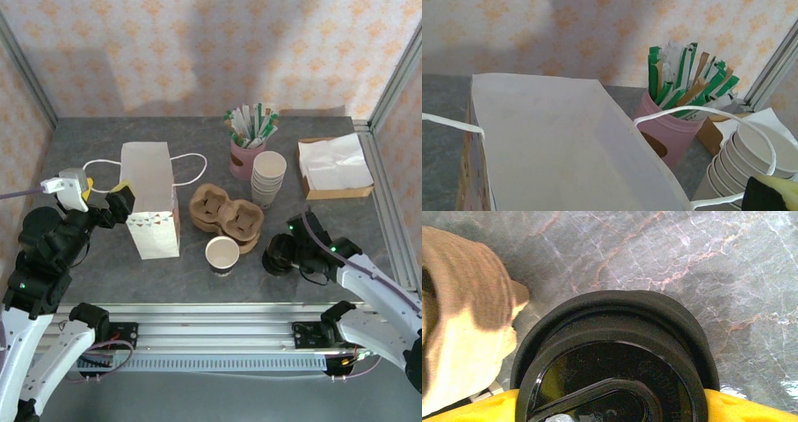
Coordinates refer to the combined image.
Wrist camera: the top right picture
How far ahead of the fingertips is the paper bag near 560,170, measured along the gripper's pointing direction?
21.3 centimeters
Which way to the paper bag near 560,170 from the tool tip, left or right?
left
